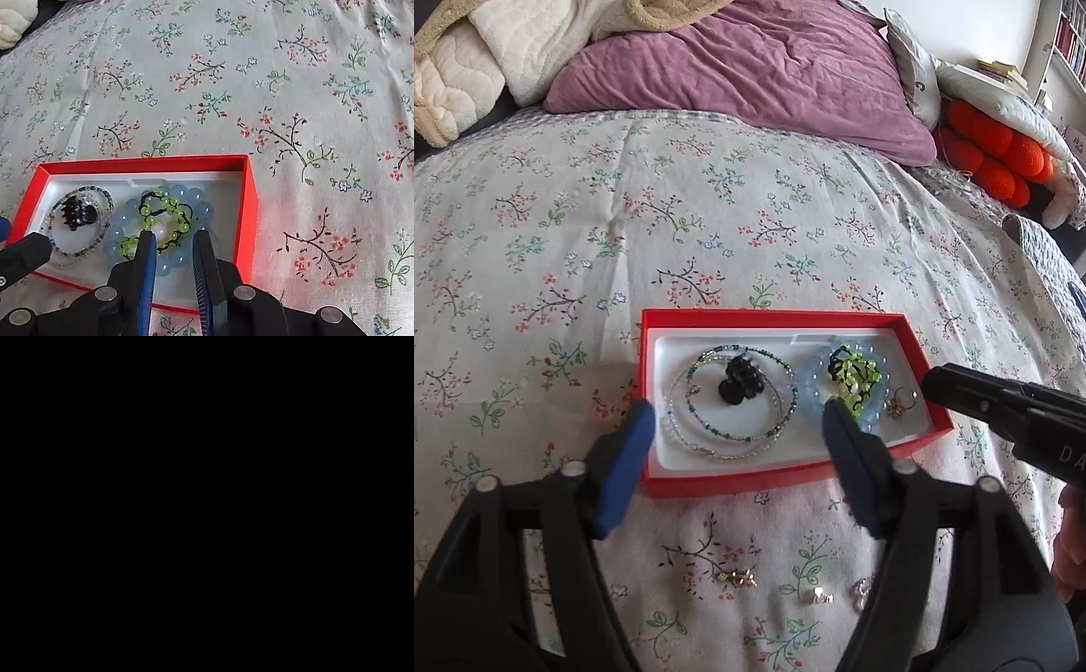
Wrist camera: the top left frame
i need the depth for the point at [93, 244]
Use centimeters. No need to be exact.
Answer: That's 18 cm.
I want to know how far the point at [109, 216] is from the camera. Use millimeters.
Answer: Approximately 188 mm.
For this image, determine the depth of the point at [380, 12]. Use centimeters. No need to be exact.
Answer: It's about 23 cm away.
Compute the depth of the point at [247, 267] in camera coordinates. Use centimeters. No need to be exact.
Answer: Depth: 16 cm.
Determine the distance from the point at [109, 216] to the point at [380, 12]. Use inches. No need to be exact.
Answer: Estimated: 13 in.
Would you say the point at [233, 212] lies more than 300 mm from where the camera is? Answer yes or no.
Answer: No
